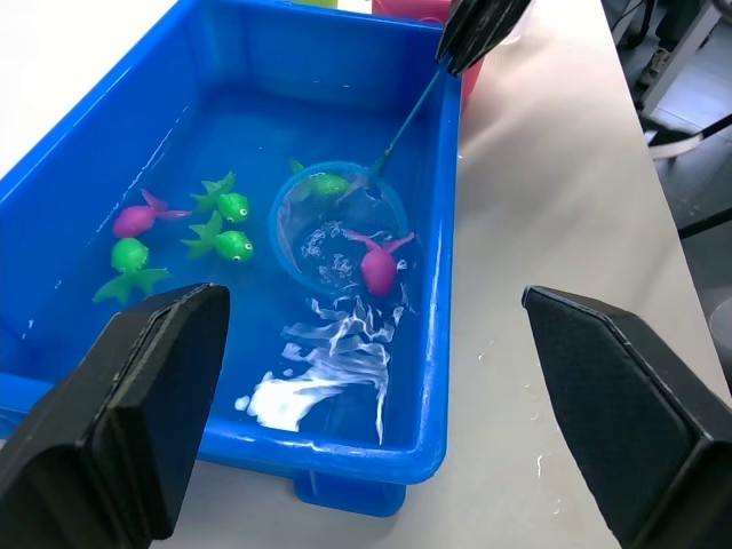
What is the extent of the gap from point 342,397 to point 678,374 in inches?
6.24

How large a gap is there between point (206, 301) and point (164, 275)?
0.550 feet

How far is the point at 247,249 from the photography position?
0.777 feet

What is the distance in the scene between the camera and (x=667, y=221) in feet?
1.091

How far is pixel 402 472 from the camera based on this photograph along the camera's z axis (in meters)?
0.137

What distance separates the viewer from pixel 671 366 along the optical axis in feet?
0.211

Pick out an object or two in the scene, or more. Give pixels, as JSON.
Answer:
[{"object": "net", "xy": [333, 229]}, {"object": "green fish", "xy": [328, 184]}]

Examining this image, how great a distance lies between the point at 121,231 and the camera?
238 millimetres

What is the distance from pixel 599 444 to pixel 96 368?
0.255 feet

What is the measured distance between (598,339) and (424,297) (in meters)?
0.105

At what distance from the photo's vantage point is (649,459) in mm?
63

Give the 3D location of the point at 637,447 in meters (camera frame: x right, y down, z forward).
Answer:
(0.040, 0.026, 0.065)

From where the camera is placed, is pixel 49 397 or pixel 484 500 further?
pixel 484 500

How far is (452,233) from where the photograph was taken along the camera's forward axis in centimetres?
19.4

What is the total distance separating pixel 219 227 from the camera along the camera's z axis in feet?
0.827

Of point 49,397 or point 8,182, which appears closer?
point 49,397

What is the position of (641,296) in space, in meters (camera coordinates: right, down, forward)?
(0.181, 0.016, 0.292)

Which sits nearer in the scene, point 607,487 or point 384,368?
point 607,487
